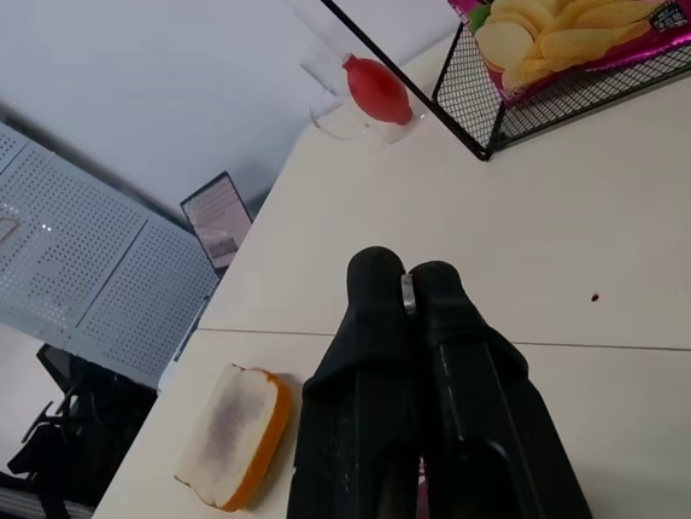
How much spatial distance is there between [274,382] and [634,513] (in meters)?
0.26

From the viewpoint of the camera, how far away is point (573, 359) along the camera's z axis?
21.6 centimetres

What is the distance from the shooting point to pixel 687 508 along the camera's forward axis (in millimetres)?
156

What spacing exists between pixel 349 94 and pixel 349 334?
451 millimetres

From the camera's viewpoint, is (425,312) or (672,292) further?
(672,292)

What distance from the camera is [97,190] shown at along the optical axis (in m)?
1.45

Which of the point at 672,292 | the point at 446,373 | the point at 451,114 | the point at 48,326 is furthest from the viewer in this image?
the point at 48,326

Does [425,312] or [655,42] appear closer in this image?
[425,312]

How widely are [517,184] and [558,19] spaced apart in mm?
101

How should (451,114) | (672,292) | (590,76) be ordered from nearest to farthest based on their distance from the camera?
(672,292)
(590,76)
(451,114)

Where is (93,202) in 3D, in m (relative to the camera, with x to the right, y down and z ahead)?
(-0.764, -0.173, 1.446)

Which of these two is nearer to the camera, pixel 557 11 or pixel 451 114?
pixel 557 11

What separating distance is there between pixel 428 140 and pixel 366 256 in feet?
1.24

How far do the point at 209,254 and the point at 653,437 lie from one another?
3.924ft

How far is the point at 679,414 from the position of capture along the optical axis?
172mm

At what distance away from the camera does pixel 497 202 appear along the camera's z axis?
0.32 metres

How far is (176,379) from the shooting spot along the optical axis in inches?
25.08

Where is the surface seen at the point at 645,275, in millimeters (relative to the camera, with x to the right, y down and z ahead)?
(136, 7, 211)

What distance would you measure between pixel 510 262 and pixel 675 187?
0.299 feet

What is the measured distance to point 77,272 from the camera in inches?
56.18

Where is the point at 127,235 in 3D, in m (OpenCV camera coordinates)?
(-0.684, -0.073, 1.498)

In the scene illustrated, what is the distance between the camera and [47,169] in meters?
1.38

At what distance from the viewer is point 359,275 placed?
3.69 inches
